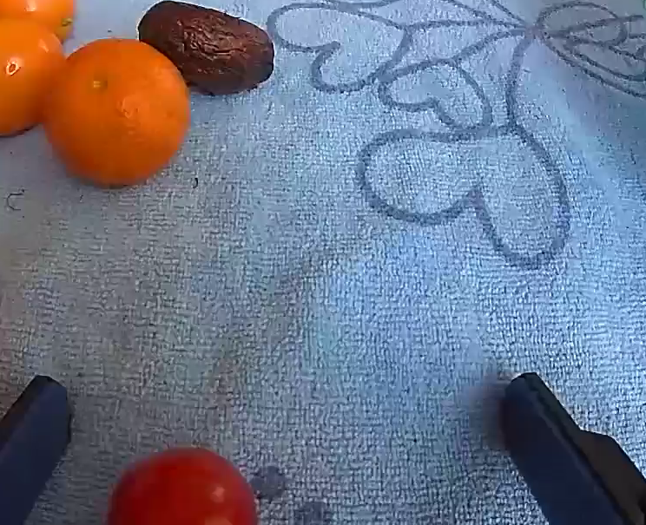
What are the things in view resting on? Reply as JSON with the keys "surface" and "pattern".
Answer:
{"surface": "light blue-grey textured cloth", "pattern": "dark outlined heart-like petal shapes"}
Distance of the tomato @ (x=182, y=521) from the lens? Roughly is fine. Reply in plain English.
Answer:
Roughly 8 centimetres.
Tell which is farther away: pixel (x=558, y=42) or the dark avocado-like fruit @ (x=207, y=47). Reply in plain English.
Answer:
pixel (x=558, y=42)
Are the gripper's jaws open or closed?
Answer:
Wide open
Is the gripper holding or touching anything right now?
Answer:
No, the gripper doesn't appear to be holding or touching any of the items.
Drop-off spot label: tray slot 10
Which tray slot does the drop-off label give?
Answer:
Slot 10
